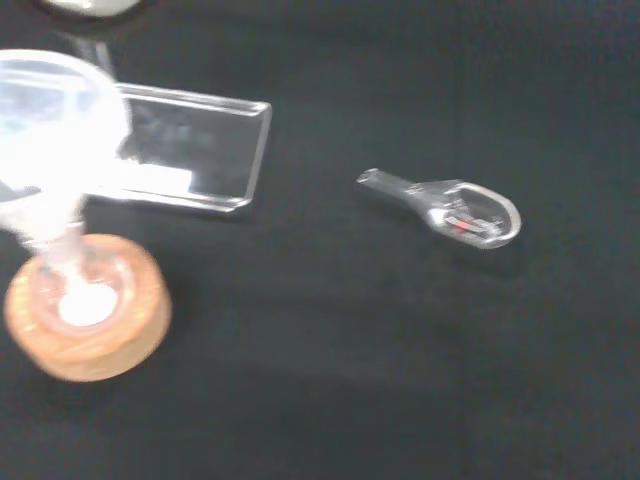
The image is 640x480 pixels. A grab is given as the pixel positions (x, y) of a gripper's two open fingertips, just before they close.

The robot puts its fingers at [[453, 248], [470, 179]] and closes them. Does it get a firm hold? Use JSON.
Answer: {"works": true}

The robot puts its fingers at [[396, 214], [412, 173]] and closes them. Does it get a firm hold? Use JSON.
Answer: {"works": true}

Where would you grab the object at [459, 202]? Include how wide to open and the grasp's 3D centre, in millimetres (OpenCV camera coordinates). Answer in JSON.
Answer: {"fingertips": [[419, 243], [441, 169]], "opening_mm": 68, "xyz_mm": [73, -25, 414]}

